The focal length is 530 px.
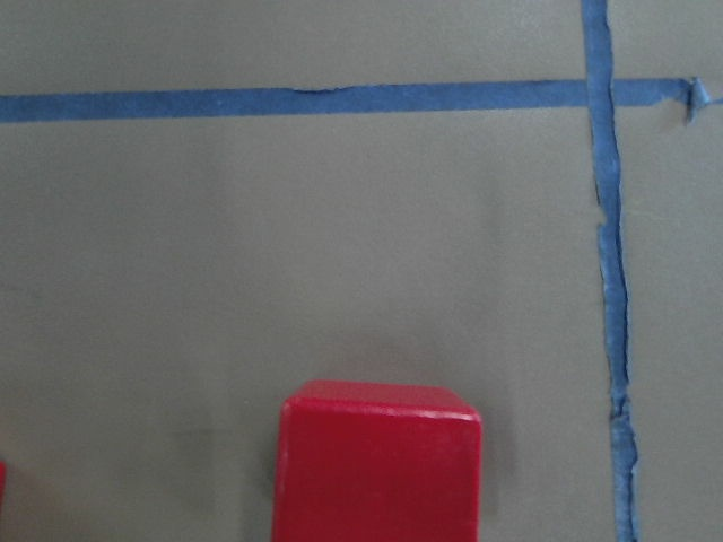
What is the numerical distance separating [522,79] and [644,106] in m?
0.044

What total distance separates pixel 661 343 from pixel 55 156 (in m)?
0.222

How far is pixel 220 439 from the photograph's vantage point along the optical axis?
7.03 inches

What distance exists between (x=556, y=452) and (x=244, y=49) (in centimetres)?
17.9

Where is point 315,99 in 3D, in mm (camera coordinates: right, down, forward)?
(-17, -63, 189)

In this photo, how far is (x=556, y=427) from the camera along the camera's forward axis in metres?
0.178

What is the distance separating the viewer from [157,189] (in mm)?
186

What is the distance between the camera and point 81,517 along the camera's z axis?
177 mm

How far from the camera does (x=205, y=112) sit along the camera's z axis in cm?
18.9

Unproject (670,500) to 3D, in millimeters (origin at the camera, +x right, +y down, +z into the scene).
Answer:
(103, 76, 175)

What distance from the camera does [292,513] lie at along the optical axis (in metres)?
0.128

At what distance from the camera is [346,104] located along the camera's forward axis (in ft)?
0.618

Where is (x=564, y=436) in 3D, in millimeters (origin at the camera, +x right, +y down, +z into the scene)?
(68, 55, 178)

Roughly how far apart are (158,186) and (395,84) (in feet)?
0.302

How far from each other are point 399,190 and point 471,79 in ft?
0.158

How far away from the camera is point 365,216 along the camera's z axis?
0.185 m

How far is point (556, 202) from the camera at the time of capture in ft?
0.606

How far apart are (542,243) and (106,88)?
165 millimetres
